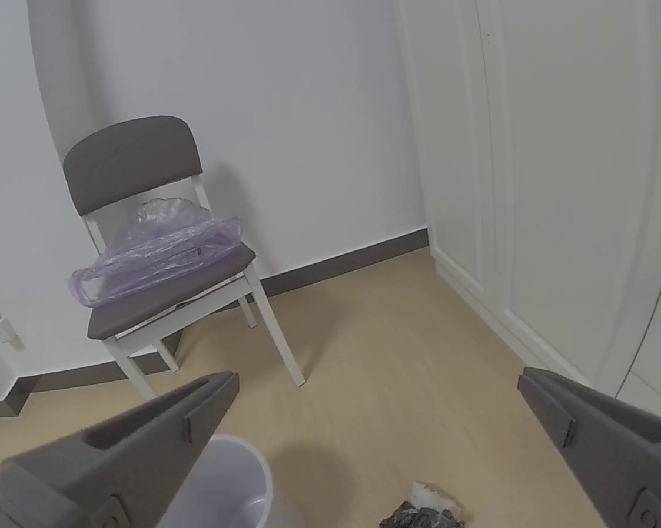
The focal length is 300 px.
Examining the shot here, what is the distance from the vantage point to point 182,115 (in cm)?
92.9

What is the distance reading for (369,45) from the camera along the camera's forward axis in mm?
908

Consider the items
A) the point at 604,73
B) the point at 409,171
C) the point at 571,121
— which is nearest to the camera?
the point at 604,73

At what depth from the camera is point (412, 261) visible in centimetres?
125.8

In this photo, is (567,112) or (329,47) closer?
(567,112)

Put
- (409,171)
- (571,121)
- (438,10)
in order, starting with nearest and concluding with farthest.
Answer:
(571,121)
(438,10)
(409,171)

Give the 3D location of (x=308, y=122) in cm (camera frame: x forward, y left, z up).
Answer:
(101.5, 8.7, 49.8)

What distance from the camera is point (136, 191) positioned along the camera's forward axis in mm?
802

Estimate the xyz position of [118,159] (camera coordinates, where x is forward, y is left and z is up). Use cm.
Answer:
(74.4, 60.5, 27.3)

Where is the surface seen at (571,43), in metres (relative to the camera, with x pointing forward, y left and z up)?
(0.260, -0.315, 0.290)

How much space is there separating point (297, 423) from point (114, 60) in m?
1.263

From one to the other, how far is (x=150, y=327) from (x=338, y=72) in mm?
956

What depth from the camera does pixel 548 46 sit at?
0.298 m

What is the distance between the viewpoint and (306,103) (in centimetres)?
98.1

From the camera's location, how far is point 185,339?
1.179 m

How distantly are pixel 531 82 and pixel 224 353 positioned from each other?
1.153m

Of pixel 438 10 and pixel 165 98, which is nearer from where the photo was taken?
pixel 438 10

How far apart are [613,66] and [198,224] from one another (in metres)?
0.782

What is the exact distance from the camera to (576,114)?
0.306 m

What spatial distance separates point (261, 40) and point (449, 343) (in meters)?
1.139

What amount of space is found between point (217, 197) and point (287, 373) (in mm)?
654

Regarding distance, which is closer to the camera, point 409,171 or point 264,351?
point 264,351

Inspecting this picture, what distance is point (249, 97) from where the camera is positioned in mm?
940
